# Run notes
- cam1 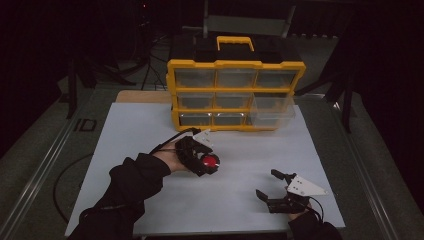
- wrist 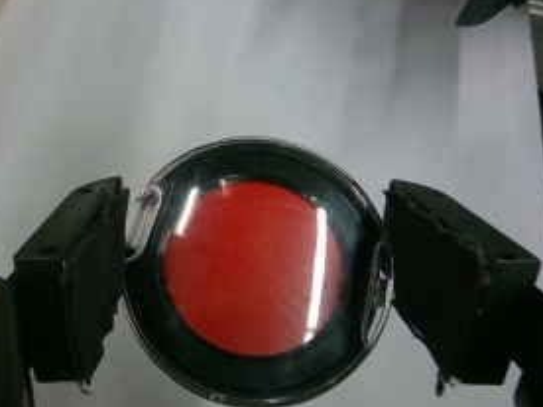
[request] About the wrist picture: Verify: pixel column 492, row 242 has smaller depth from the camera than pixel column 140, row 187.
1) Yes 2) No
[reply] 1
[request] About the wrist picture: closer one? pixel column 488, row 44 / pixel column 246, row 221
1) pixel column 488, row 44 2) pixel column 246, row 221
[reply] 2
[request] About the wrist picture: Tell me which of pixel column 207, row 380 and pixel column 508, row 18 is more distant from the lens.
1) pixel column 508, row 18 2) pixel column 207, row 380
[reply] 1
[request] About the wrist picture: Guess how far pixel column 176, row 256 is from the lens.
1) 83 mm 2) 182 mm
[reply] 1
